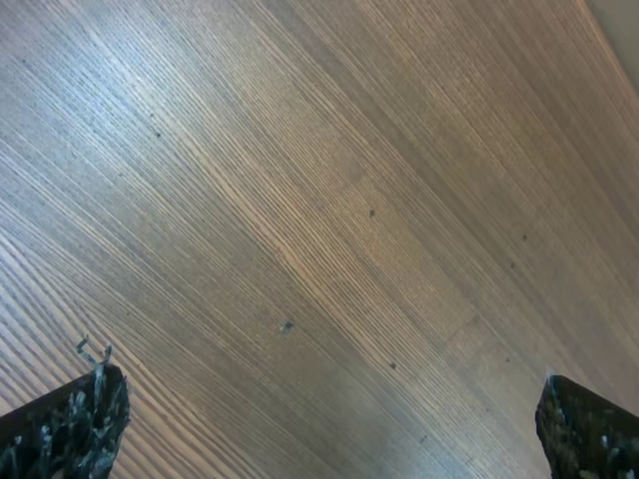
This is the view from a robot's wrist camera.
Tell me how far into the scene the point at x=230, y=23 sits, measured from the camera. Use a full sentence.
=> From the lens, the point at x=230, y=23 is about 12.6 in away.
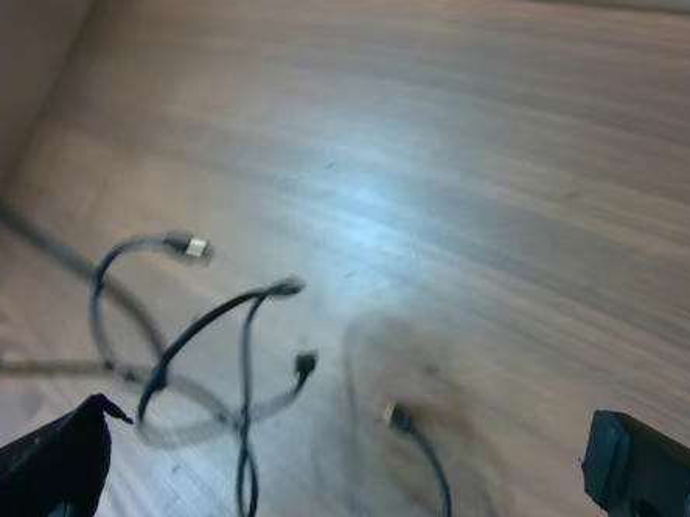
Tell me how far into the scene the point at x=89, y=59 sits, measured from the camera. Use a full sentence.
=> From the lens, the point at x=89, y=59 is about 31.4 in away.
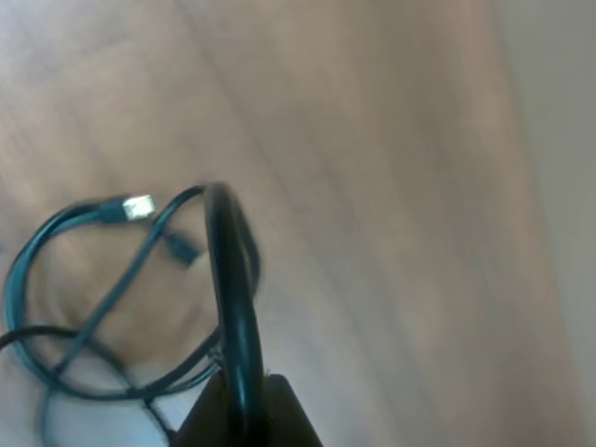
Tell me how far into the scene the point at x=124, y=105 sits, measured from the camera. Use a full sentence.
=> From the lens, the point at x=124, y=105 is about 11.6 in away.
